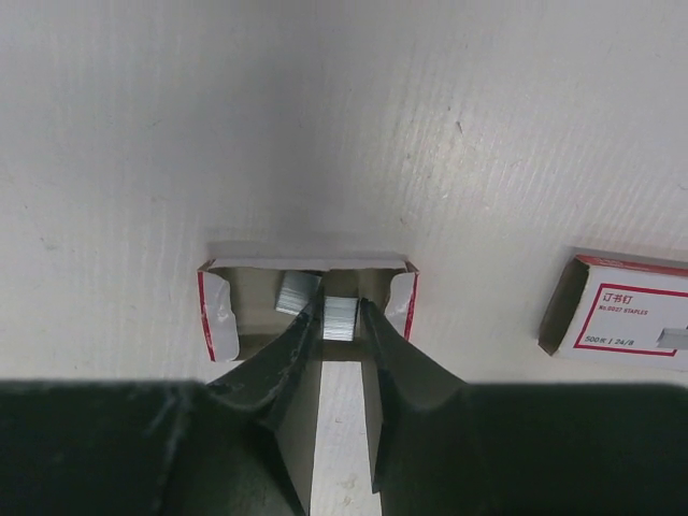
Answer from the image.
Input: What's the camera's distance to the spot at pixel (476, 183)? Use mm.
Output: The spot at pixel (476, 183) sits about 138 mm away.
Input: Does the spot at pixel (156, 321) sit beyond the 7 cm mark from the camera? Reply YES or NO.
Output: YES
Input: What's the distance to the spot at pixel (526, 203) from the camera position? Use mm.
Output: 142 mm or so.
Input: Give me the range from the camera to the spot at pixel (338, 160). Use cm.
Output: I'd estimate 13.3 cm.
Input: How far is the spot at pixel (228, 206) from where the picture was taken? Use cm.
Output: It's about 13.8 cm away.
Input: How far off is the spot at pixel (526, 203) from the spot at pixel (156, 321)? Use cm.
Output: Around 14.0 cm, point to point.
